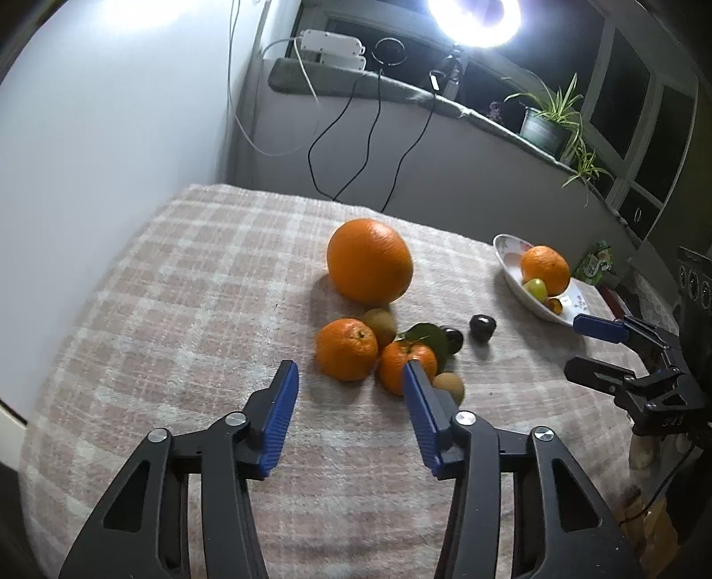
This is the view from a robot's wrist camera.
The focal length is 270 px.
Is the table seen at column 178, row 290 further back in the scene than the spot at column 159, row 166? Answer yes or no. No
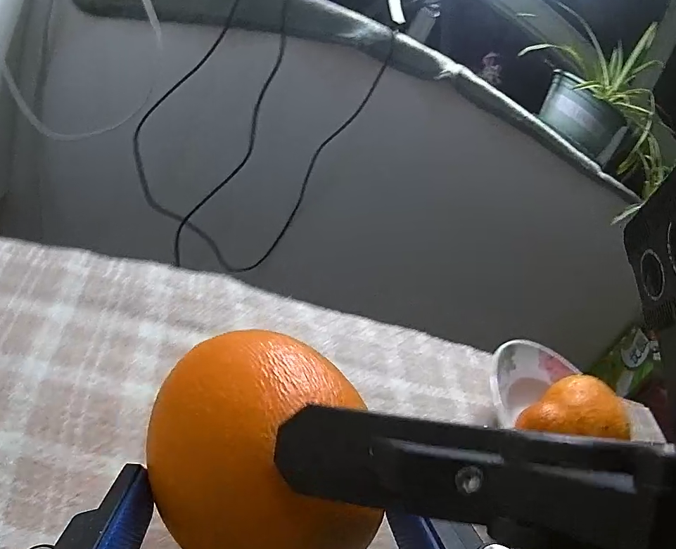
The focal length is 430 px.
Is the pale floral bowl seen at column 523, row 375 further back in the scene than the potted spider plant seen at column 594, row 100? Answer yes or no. No
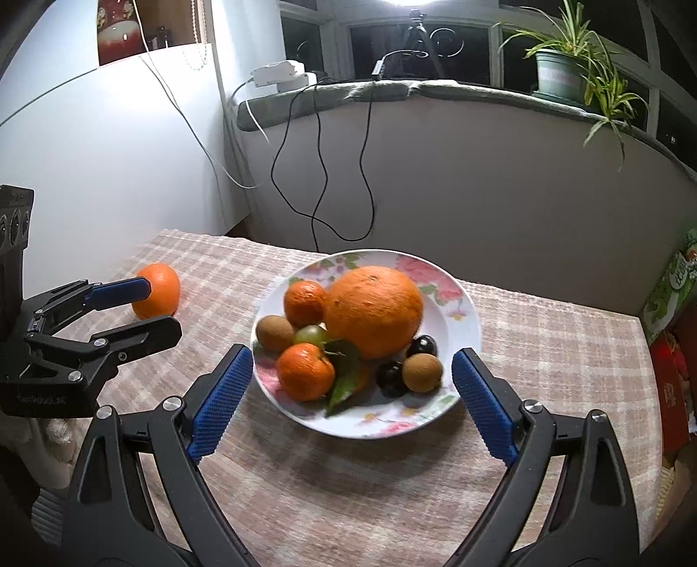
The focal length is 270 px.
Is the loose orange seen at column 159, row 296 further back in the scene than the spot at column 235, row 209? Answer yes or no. No
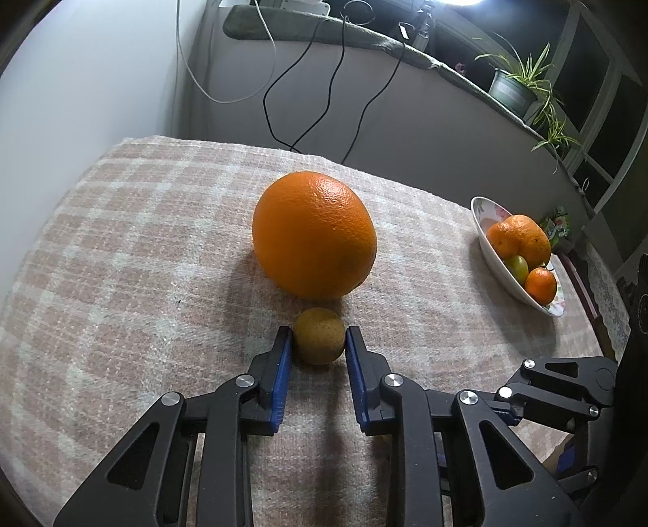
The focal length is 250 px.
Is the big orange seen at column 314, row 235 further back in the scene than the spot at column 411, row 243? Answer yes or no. No
